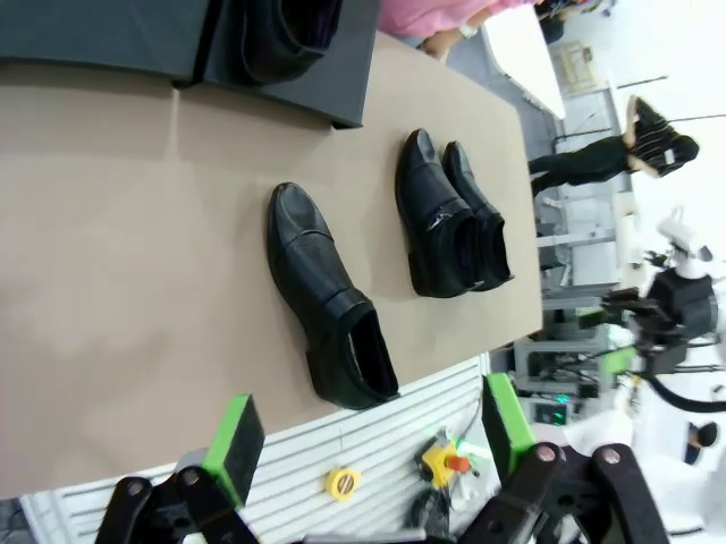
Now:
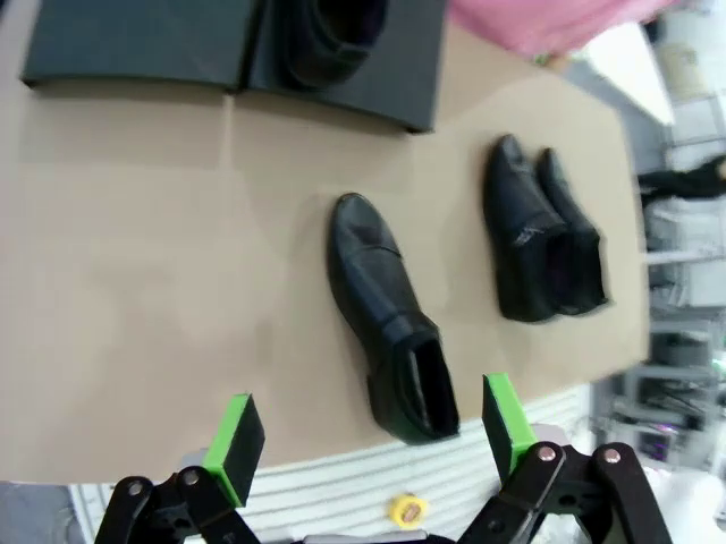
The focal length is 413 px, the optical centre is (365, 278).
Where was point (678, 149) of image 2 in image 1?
[569, 139]
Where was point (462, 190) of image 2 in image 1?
[379, 180]
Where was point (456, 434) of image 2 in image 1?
[394, 398]
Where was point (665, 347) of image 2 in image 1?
[552, 323]
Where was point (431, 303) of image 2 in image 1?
[358, 282]
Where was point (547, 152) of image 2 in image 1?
[454, 145]
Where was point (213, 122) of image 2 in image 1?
[161, 114]
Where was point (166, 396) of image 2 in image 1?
[125, 385]
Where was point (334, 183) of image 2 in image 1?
[269, 173]
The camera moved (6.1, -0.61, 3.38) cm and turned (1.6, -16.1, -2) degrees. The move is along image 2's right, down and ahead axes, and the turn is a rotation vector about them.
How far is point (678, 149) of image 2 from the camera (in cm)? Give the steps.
Same point in image 1: (569, 139)
Lens distortion: too large to triangulate
Depth by eye ≈ 320.4 cm
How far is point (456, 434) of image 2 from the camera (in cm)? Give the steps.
Same point in image 1: (394, 398)
Lens distortion: too large to triangulate
Depth by eye ≈ 39.4 cm
